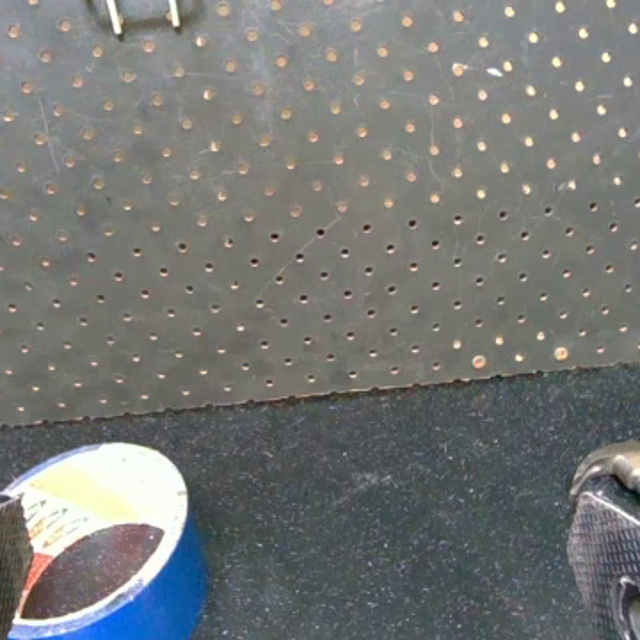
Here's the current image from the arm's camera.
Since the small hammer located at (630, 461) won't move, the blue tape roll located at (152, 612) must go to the right in the image to meet it.
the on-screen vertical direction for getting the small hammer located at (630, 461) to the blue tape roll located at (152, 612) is down
